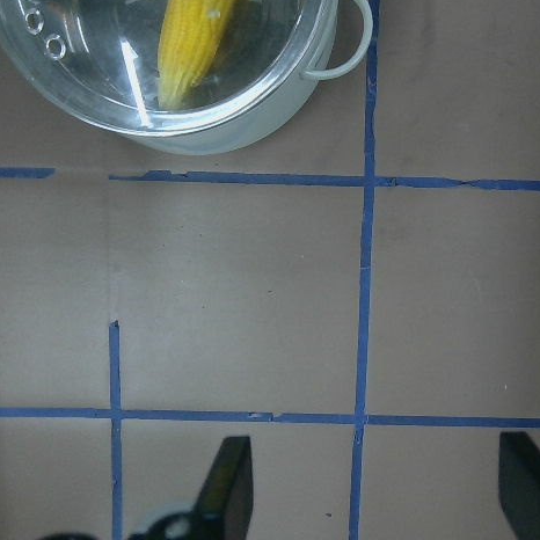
For the tool tip to get to the corn, move it 116 mm to the left, 210 mm up and 270 mm forward.
With the gripper as reference, the pot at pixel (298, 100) sits to the left.
Aiming the end effector at the pot requires, in the camera image, a move up.
In camera coordinates, the pot has a depth of 441 mm.
